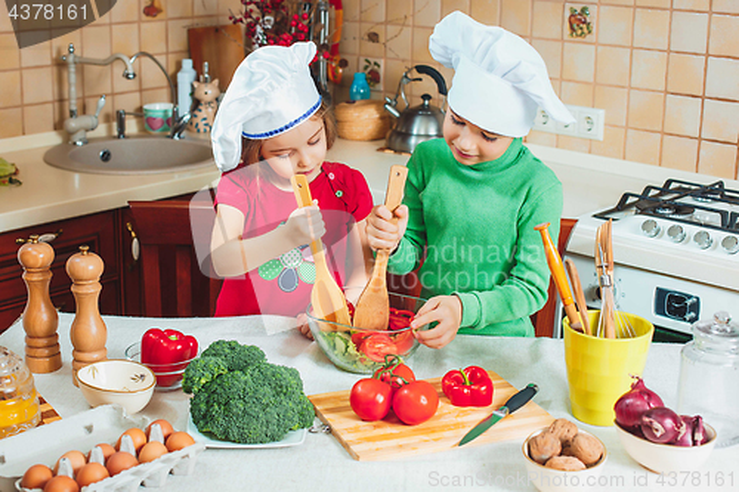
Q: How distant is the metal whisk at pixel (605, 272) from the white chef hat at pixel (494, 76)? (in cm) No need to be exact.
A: Around 41cm.
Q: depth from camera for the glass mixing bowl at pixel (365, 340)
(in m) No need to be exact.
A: Close to 1.87m.
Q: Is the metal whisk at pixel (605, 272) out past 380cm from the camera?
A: No
